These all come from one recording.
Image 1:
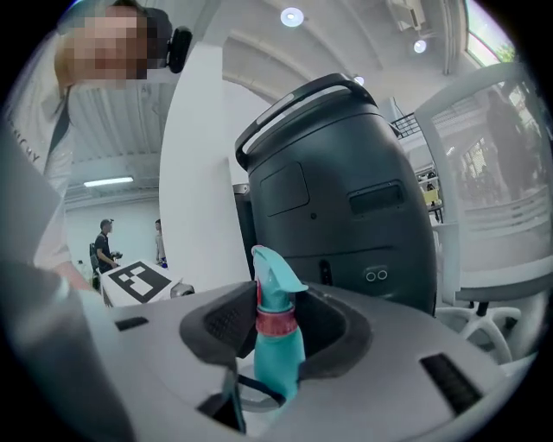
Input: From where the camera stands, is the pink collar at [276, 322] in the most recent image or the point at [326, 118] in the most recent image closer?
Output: pink collar at [276, 322] in the most recent image
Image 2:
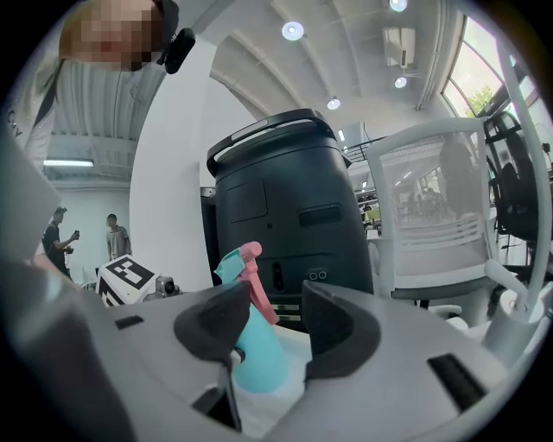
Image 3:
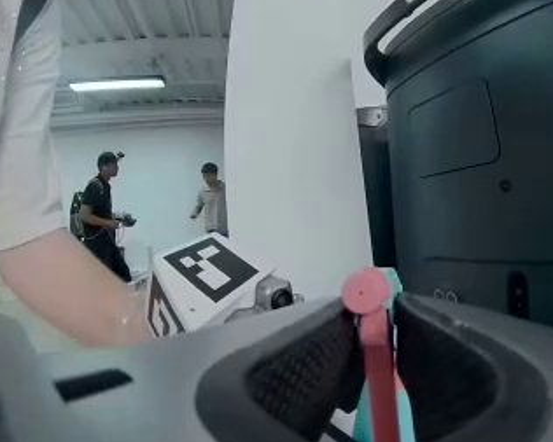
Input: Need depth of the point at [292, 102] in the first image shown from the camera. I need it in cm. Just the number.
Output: 25.7
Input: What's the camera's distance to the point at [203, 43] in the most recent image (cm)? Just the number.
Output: 251.6
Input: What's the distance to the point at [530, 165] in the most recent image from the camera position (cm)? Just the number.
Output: 19.6
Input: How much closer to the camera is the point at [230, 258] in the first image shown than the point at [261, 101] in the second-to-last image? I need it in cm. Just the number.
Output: 338.4
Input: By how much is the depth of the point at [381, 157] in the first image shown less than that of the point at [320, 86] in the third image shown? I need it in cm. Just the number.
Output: 22.4
